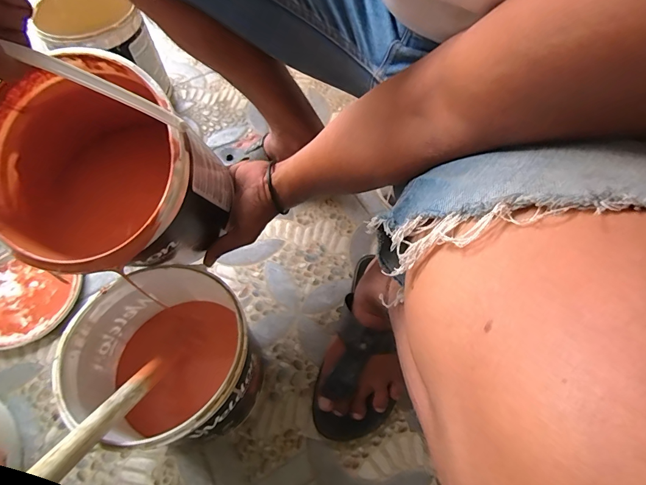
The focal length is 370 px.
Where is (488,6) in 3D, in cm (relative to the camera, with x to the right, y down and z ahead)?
(9.1, -13.0, 20.1)

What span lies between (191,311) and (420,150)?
0.385 m

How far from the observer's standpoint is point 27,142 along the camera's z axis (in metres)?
0.348

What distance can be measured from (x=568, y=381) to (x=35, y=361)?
0.674 meters

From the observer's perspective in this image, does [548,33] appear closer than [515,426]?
No

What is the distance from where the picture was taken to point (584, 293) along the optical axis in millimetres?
106

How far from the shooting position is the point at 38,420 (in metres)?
0.500

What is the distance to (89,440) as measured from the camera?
30.3 cm

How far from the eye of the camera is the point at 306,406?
51.1 centimetres

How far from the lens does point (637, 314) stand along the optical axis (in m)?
0.095

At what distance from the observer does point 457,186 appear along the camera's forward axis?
0.670ft

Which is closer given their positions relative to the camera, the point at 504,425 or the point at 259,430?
the point at 504,425

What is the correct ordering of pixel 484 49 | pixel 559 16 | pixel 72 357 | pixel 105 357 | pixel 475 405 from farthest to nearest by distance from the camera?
pixel 105 357 > pixel 72 357 > pixel 484 49 > pixel 559 16 > pixel 475 405

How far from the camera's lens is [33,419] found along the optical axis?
0.499m

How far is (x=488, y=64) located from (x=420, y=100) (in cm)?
7.8

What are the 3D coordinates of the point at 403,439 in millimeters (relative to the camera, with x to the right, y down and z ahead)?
(108, 265, 491)

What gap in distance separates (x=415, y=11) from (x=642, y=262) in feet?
0.904

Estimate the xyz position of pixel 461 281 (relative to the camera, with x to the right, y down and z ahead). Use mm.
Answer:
(57, 16, 151)

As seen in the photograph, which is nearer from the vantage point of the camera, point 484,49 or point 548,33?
point 548,33

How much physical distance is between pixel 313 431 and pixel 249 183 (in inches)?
13.47

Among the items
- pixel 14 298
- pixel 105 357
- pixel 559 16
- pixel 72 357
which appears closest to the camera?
pixel 559 16

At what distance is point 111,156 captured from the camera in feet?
1.426
